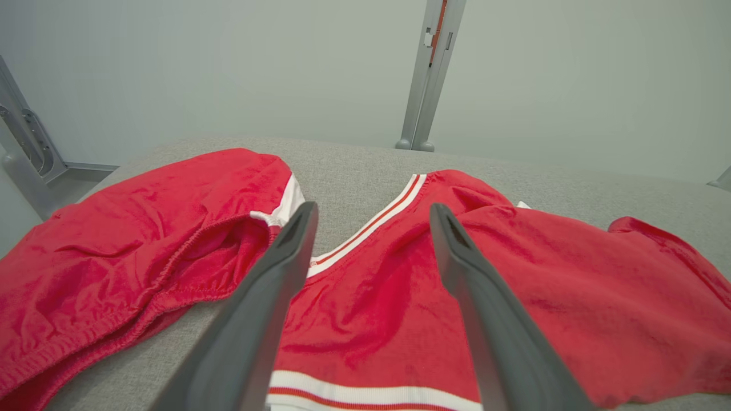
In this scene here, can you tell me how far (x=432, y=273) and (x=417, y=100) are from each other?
21.80 inches

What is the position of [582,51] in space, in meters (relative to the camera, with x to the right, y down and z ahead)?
(0.485, -0.320, 0.609)

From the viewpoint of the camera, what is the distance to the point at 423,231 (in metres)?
0.229

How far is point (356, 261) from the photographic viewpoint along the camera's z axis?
0.207m

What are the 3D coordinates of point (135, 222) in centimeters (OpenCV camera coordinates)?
(-20.1, 2.5, 23.7)

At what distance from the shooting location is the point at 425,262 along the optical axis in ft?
0.738

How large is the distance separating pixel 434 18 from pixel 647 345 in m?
0.617

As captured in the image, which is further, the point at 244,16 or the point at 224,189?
the point at 244,16

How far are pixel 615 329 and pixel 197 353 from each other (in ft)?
0.812

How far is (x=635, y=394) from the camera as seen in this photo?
0.544 feet

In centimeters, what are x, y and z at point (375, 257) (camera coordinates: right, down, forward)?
(0.7, 4.7, 20.6)

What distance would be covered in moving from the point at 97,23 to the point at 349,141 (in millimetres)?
611

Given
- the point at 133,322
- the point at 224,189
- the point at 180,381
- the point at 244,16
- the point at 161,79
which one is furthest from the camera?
the point at 161,79

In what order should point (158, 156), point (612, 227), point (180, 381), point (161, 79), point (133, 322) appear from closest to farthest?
point (180, 381) < point (133, 322) < point (612, 227) < point (158, 156) < point (161, 79)

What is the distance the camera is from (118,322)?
0.165 meters

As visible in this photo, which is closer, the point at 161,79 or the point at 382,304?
the point at 382,304

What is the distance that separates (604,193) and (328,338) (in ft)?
1.420

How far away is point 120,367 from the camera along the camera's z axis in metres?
0.166

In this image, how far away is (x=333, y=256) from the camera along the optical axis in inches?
8.66

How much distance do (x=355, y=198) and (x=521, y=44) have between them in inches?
22.23

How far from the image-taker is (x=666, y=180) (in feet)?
1.542

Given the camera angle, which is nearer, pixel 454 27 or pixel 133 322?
pixel 133 322

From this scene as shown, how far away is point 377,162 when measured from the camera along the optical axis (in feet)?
1.276
